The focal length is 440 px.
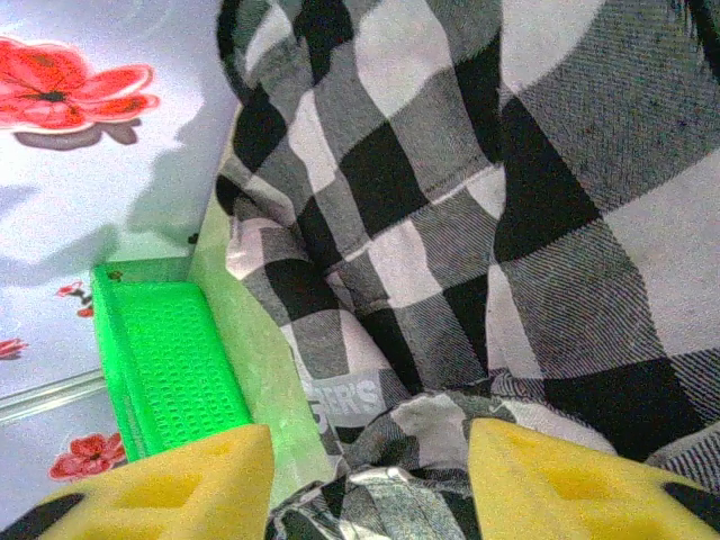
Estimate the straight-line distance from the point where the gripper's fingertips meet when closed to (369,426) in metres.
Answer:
0.11

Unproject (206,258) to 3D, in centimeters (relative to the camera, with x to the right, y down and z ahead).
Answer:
(-15.8, -1.3, 44.2)

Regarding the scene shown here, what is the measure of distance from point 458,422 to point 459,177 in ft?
0.30

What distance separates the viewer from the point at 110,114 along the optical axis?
290 millimetres

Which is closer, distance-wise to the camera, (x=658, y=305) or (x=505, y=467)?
(x=505, y=467)

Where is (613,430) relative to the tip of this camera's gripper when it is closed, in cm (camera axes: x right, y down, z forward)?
(6.5, 0.6, 2.2)

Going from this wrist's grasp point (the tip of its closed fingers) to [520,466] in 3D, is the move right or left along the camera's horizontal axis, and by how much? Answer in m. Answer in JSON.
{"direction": "right", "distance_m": 0.023}

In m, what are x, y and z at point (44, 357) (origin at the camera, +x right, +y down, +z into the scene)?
(-0.438, 0.119, 0.596)

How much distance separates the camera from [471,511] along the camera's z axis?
154 mm

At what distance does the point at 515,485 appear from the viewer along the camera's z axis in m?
0.07

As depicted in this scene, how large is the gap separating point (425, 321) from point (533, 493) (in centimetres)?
13.1

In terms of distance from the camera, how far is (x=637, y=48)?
0.09 meters

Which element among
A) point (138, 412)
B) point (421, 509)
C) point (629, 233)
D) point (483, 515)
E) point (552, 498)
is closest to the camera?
point (552, 498)

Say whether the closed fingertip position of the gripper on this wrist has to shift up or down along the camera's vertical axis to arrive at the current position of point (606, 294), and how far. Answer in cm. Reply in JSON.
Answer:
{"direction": "up", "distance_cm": 3.0}

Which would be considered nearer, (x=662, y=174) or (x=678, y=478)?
(x=678, y=478)

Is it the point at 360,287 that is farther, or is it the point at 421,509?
the point at 360,287

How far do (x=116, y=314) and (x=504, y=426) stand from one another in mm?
407

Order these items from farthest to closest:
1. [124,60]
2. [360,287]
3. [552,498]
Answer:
[124,60] > [360,287] > [552,498]

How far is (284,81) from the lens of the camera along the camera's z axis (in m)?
0.23

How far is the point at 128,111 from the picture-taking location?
29.4 cm

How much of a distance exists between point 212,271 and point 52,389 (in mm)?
472

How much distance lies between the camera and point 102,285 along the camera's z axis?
41.8 cm

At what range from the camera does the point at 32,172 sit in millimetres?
306

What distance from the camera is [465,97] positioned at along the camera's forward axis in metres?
0.15

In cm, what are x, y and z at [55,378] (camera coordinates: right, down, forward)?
(-48.9, 17.1, 68.9)

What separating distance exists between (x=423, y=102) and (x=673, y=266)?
0.10 meters

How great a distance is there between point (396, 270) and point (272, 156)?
0.11m
